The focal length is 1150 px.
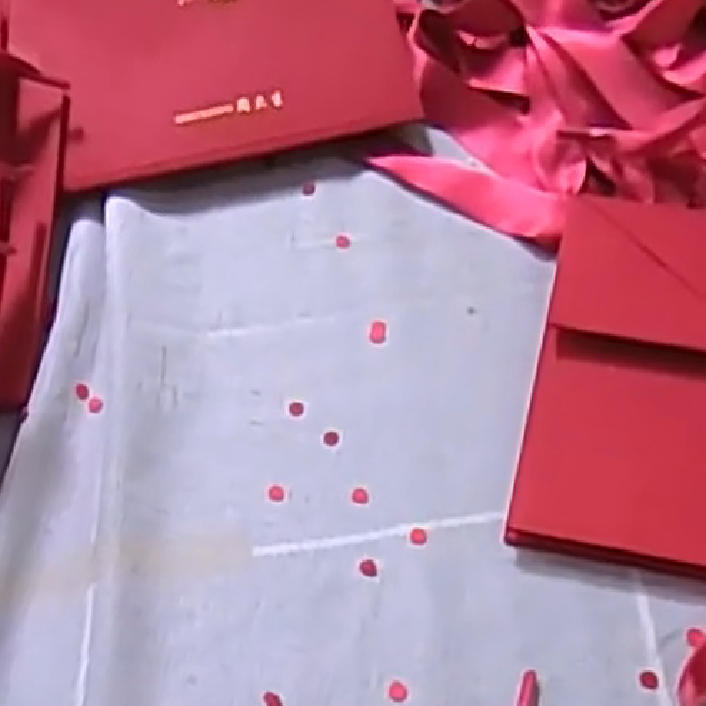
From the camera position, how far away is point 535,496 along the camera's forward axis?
1.141ft

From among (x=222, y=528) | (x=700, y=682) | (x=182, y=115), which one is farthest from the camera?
(x=182, y=115)

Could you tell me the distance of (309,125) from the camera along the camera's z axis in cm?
45.7

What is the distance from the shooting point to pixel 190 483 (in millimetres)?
363

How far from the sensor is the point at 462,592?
339 mm

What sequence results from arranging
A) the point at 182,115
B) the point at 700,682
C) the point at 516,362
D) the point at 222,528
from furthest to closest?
the point at 182,115
the point at 516,362
the point at 222,528
the point at 700,682

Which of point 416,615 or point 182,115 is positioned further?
point 182,115

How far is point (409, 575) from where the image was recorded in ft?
1.126

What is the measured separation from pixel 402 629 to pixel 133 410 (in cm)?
11.5

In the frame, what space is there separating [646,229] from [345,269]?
10.5 cm

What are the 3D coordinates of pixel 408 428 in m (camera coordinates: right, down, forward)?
(0.018, 0.025, 0.378)

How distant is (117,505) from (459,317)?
0.447ft

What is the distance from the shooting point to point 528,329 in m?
0.399

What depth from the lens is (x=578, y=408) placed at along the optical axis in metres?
0.367

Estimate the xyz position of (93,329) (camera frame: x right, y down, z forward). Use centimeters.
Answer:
(-9.2, -0.8, 40.5)

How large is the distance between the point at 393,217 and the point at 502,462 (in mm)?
115

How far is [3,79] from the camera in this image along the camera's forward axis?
44.1 cm

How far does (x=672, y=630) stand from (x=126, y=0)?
320 mm

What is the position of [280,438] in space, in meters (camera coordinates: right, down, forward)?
(-0.024, 0.028, 0.377)

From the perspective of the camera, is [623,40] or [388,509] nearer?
[388,509]

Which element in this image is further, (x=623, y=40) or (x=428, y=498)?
(x=623, y=40)

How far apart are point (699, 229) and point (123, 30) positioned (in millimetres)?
234

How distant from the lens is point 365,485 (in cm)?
36.5
